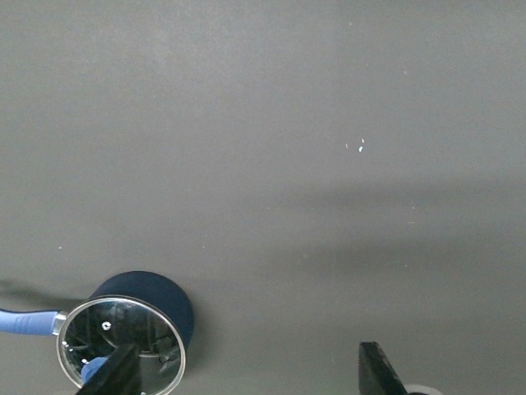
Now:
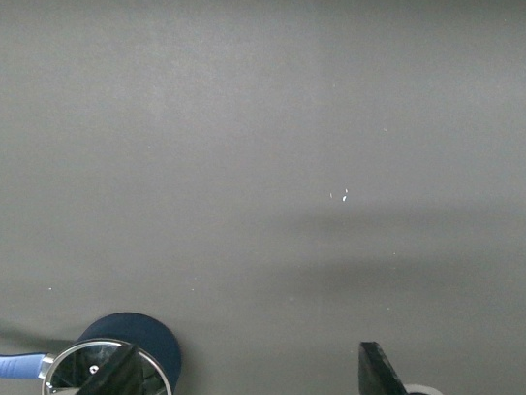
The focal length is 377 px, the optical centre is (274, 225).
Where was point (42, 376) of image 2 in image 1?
[55, 332]
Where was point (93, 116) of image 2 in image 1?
[94, 64]
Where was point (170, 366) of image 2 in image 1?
[182, 323]
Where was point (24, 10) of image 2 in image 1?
out of view
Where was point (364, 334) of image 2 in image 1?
[380, 291]
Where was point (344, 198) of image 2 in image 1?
[360, 149]
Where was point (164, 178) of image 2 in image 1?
[170, 129]
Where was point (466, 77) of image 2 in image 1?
[497, 10]
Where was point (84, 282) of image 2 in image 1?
[94, 240]
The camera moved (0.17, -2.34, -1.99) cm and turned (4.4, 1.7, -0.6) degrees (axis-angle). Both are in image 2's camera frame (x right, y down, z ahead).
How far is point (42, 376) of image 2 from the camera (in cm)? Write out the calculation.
In image 1: (55, 332)
Lens distortion: small
Without the rotation = (55, 332) rotated by (-4.4, -1.7, 0.6) degrees = (33, 364)
Disparity in y = 364 - 376 = -12 px
Pixels from centre = 364 - 225 = 139 px
Depth = (focal length * move down - pixels from centre * move ahead) / disparity = (377 * (-2.34) - 139 * (-1.99)) / (-12) = (-882.18 - (-276.61)) / (-12) = -605.57 / (-12) = 50.5 cm
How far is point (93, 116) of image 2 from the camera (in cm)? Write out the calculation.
In image 1: (94, 64)
Lens distortion: small
Without the rotation = (94, 64) rotated by (-4.4, -1.7, 0.6) degrees = (87, 93)
Disparity in y = 93 - 116 = -23 px
Pixels from centre = 93 - 225 = -132 px
Depth = (focal length * move down - pixels from centre * move ahead) / disparity = (377 * (-2.34) - (-132) * (-1.99)) / (-23) = (-882.18 - 262.68) / (-23) = -1144.86 / (-23) = 49.8 cm
